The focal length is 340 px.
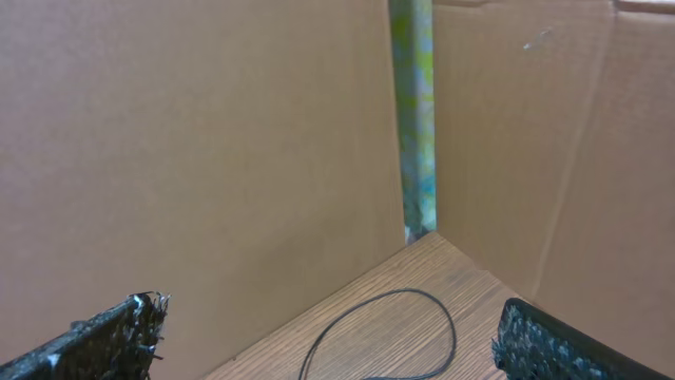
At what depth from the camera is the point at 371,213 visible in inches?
23.30

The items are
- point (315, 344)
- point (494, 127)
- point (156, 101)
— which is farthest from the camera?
point (315, 344)

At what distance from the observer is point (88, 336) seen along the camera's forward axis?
70 millimetres

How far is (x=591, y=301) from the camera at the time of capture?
44.5 cm

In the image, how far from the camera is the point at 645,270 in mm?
365

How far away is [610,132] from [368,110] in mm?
279

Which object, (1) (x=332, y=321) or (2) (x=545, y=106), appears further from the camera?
(1) (x=332, y=321)

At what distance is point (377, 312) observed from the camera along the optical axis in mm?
583

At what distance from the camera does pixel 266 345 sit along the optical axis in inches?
22.82

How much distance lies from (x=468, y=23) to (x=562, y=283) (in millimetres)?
371

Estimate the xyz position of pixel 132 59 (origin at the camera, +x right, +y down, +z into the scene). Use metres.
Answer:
(-0.192, -0.122, 0.323)

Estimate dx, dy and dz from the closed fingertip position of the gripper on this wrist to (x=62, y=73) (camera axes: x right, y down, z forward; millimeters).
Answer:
(-242, -137, 207)

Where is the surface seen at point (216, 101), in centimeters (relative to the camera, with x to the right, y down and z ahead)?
(-13.1, -9.6, 38.0)

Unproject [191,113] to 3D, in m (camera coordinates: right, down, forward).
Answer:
(-0.156, -0.082, 0.372)

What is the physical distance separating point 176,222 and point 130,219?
50 mm

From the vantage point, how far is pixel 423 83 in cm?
51.9

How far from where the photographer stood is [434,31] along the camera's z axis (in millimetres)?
457

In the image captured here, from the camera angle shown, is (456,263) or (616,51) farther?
(456,263)

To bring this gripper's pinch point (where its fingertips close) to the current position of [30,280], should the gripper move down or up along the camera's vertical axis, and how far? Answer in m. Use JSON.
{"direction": "down", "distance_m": 0.064}

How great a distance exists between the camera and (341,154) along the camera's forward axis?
0.50 m

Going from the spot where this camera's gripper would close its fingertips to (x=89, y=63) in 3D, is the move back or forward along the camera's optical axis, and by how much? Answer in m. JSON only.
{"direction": "forward", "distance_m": 0.213}

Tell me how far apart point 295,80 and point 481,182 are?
1.028ft

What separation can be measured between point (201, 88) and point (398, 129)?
0.977 ft

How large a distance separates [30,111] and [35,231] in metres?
0.13

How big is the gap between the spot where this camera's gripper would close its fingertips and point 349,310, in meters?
0.53

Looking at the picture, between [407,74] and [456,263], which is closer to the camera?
[407,74]

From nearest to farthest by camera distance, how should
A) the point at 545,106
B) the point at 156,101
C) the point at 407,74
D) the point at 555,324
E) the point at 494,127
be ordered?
1. the point at 555,324
2. the point at 156,101
3. the point at 545,106
4. the point at 494,127
5. the point at 407,74
